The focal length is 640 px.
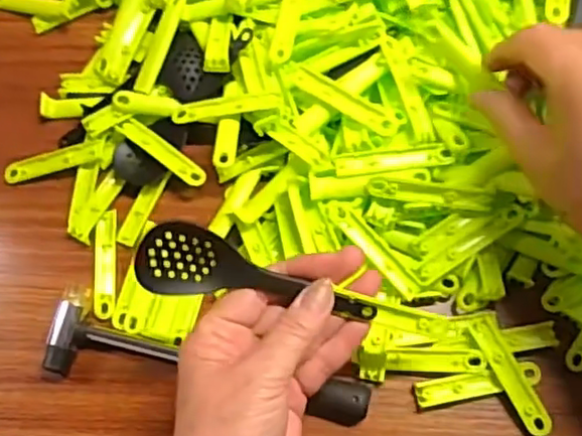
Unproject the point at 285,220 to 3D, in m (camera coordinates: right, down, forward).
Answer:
(-0.004, 0.002, 0.415)

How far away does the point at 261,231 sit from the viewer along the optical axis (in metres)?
0.423

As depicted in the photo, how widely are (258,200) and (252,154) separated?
3.6 centimetres

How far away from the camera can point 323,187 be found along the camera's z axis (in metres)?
0.410

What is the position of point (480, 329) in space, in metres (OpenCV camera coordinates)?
(0.117, 0.070, 0.394)

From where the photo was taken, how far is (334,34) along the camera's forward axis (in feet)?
1.468

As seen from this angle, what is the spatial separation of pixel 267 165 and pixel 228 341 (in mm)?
153

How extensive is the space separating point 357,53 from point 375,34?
16 mm

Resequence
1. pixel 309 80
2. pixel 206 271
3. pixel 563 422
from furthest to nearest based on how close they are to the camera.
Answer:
pixel 309 80 → pixel 563 422 → pixel 206 271

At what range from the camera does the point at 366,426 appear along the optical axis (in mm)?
386

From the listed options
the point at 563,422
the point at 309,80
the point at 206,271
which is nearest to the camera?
the point at 206,271

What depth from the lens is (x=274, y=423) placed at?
292mm

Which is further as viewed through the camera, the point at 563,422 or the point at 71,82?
the point at 71,82

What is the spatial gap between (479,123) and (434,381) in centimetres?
16.5

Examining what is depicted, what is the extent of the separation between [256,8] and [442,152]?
0.549ft

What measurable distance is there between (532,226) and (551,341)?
0.237ft

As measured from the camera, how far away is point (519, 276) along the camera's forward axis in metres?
0.414

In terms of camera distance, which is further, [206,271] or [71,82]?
[71,82]

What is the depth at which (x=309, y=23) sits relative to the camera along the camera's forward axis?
449mm

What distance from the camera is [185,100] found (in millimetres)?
453

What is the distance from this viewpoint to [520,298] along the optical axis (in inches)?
15.92

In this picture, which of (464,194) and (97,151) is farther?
(97,151)

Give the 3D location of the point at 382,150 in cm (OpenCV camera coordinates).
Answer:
(5.8, -4.2, 42.0)
